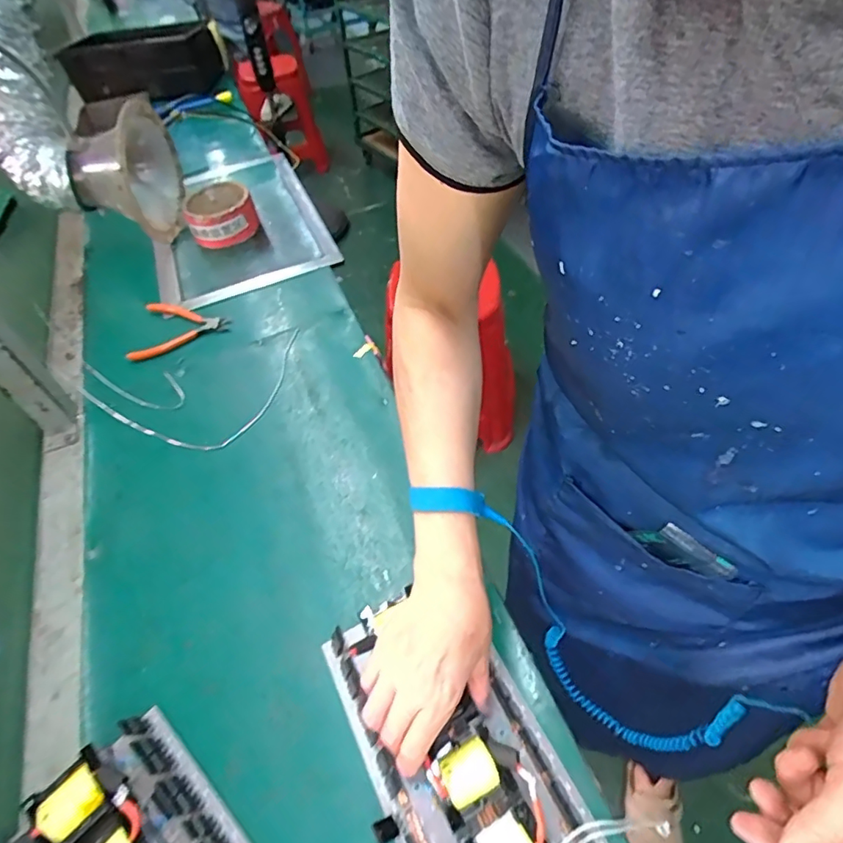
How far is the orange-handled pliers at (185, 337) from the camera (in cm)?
79.2
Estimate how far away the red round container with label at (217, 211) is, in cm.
94.7
